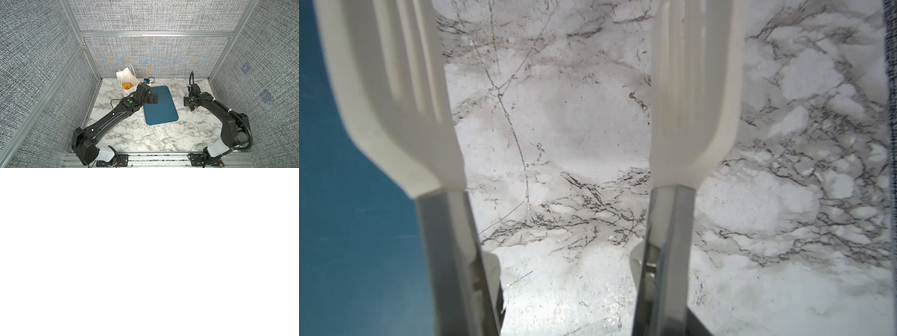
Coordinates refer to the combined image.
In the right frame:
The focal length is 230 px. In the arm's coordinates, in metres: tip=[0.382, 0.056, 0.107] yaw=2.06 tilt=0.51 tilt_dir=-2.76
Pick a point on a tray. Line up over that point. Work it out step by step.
Tray: pixel (316, 211)
Going straight down, the gripper lands at: (569, 230)
Offset right in the picture ≈ -0.191 m
Offset up in the picture ≈ 0.019 m
Picture right, in the arm's axes = (cos(yaw), sin(yaw)) = (cos(2.06), sin(2.06)) = (-0.470, 0.883)
Picture up, in the arm's axes = (-sin(yaw), cos(yaw)) = (-0.883, -0.470)
Move = offset right * picture right + offset up * picture up = -0.191 * (-0.470, 0.883) + 0.019 * (-0.883, -0.470) = (0.073, -0.178) m
New position = tip + move = (0.382, 0.056) + (0.073, -0.178) = (0.455, -0.122) m
Distance to move = sqrt(0.073^2 + (-0.178)^2) = 0.192 m
Lined up to begin with (within 0.02 m)? 0.192 >= 0.02, so no
